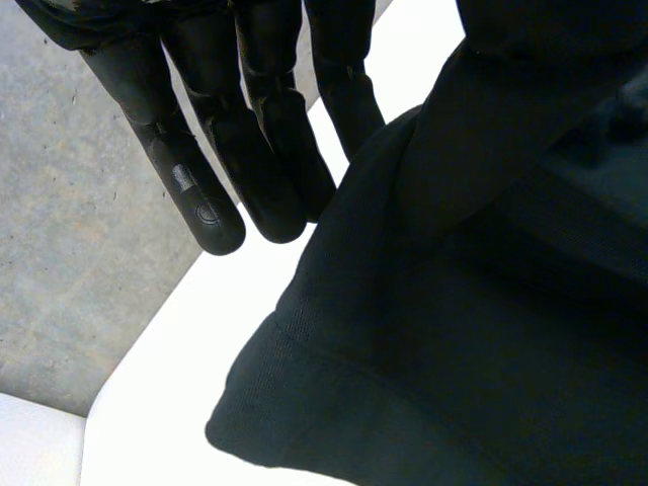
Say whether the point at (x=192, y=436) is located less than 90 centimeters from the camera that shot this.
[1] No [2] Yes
[2]
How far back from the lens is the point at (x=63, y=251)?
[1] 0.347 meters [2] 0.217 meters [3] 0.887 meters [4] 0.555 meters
[4]
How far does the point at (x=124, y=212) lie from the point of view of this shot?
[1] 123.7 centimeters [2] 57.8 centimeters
[2]
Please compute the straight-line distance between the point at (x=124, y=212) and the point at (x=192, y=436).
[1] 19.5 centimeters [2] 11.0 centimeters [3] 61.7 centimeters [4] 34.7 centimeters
[4]
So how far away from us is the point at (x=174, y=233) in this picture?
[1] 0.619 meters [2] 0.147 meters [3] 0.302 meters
[1]
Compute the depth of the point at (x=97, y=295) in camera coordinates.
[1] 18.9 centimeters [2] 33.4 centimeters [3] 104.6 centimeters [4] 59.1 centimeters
[4]
